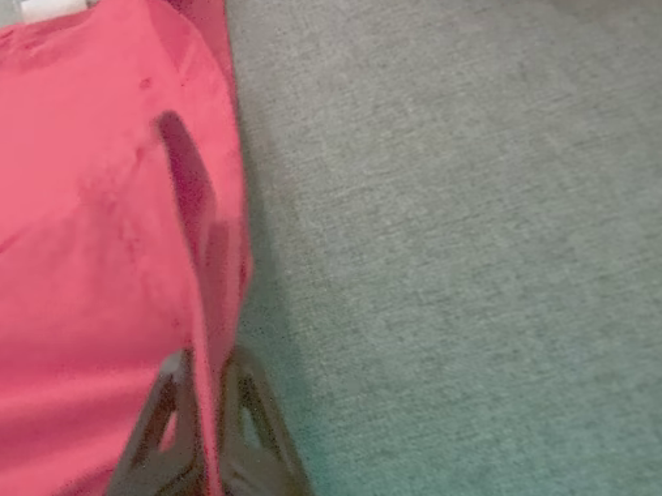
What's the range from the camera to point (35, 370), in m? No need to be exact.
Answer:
0.12
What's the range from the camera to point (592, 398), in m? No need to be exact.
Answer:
0.14
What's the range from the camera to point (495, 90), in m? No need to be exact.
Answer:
0.19
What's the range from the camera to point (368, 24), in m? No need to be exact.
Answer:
0.22
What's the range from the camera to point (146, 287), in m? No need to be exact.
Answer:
0.12
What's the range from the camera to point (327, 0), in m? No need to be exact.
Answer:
0.23
